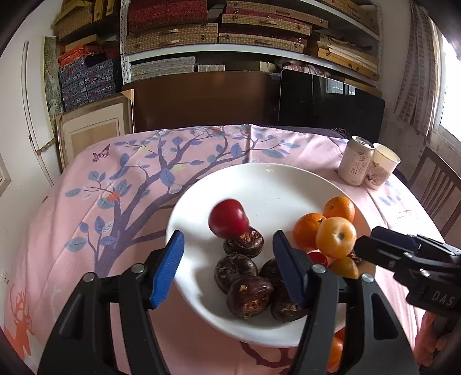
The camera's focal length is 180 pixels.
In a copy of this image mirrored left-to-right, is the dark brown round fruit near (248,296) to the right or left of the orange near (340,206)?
Right.

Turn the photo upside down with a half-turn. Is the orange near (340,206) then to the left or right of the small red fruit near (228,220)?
Left.

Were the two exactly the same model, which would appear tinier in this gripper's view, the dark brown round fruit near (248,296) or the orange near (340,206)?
The orange.

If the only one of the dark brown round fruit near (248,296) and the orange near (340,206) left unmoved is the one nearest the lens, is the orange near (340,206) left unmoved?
No.

